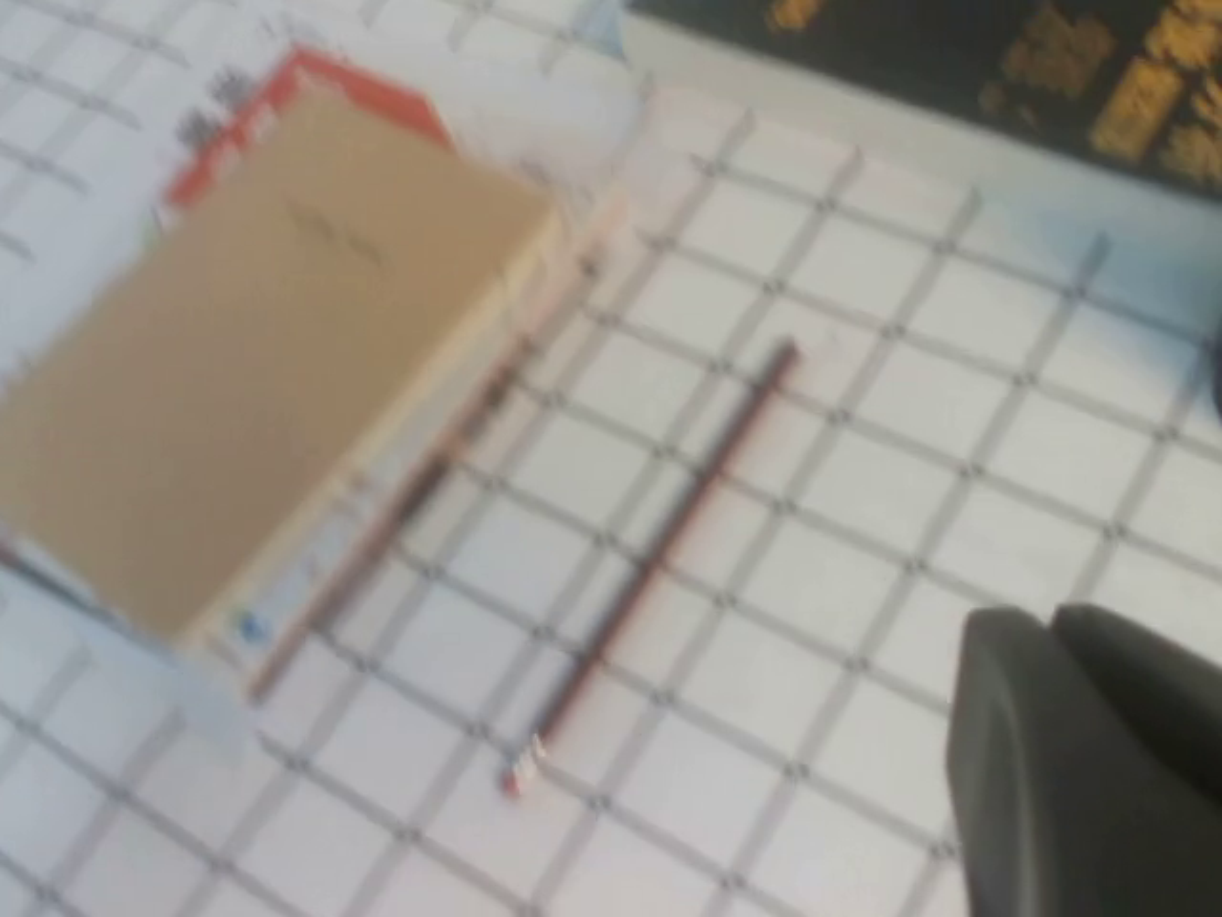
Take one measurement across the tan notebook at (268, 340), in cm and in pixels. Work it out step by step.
Real size ~ 20.7 cm
Edge pixels: (66, 564), (441, 149)
Size in pixels = sqrt((441 - 66)**2 + (564 - 149)**2) = 559 px
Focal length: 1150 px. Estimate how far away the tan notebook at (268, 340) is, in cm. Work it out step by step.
Depth = focal length * real size / size in pixels = 1150 * 20.7 / 559 = 42.6 cm
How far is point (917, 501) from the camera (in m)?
0.39
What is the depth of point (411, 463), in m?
0.41
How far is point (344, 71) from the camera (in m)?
0.50
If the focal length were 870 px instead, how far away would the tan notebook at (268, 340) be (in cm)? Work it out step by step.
Depth = focal length * real size / size in pixels = 870 * 20.7 / 559 = 32.2 cm
